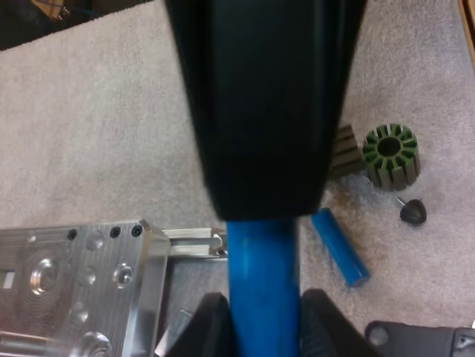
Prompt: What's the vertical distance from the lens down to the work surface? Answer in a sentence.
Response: It's 35.7 cm up.

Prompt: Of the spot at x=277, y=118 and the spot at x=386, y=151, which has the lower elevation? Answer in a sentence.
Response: The spot at x=386, y=151 is lower.

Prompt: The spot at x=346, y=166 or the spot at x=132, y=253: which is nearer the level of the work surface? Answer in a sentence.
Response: It's the spot at x=346, y=166.

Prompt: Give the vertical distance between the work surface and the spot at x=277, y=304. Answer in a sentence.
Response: Its height is 26.7 cm.

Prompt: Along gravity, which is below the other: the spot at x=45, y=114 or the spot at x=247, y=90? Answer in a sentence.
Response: The spot at x=45, y=114 is lower.

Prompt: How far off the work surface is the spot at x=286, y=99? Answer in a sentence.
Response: Its height is 28.5 cm.

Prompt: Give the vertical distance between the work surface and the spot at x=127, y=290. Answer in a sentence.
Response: Its height is 5.7 cm.

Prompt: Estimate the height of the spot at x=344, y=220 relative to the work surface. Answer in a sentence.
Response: It's 0.0 cm up.

